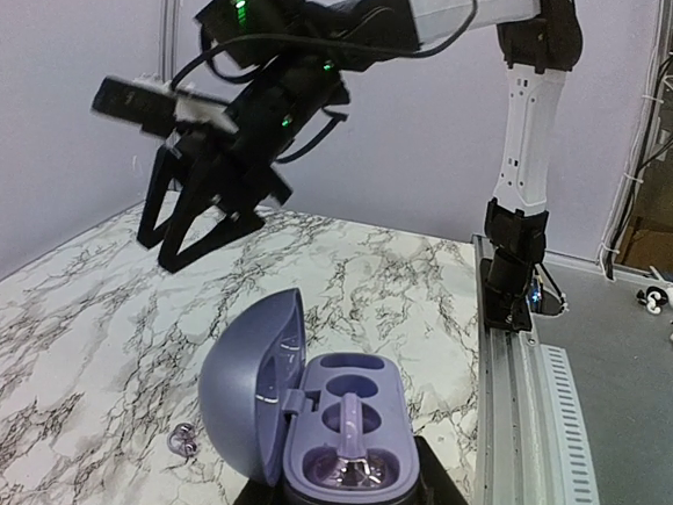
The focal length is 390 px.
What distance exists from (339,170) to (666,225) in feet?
8.13

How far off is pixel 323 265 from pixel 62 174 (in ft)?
1.70

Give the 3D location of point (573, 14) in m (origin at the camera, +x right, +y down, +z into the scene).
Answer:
(0.264, -0.266, 0.326)

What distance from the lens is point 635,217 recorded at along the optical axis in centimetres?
202.6

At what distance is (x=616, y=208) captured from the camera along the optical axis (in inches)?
25.04

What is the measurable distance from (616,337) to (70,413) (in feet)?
2.31

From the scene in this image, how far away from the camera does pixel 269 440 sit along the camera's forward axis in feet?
0.22

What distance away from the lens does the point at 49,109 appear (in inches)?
20.96

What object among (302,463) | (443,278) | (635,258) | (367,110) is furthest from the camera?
(635,258)

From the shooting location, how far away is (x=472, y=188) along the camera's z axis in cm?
72.5

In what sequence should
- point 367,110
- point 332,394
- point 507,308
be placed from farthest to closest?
point 367,110 > point 507,308 > point 332,394

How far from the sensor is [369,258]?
0.64 m

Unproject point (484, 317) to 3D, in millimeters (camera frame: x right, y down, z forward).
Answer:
(202, 89, 504)

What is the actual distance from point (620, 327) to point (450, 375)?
1.093 feet

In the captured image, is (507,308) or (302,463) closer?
(302,463)

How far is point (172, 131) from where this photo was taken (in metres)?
0.23

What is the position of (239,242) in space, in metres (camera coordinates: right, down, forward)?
(-0.165, -0.018, 0.656)

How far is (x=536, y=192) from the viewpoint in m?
0.46

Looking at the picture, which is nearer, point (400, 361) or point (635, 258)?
point (400, 361)

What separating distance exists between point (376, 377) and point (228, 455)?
0.161 feet

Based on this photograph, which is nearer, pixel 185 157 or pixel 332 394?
pixel 332 394

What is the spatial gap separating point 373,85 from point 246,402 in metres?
0.73

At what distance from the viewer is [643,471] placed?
0.27 m
